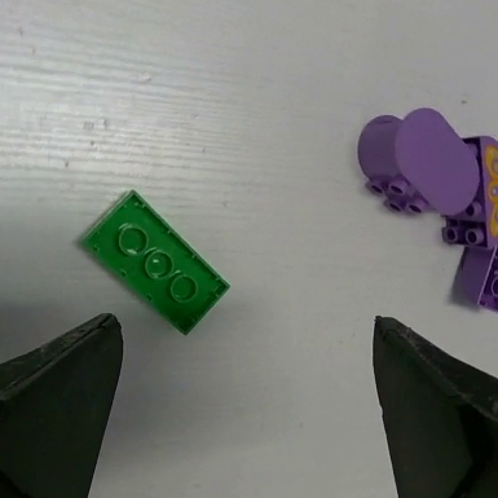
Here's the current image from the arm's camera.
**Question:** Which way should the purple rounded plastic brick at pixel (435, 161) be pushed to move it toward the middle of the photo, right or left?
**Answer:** left

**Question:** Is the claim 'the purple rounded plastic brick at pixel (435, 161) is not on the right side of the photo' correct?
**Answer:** no

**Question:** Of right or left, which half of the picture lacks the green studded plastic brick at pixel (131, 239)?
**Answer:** right

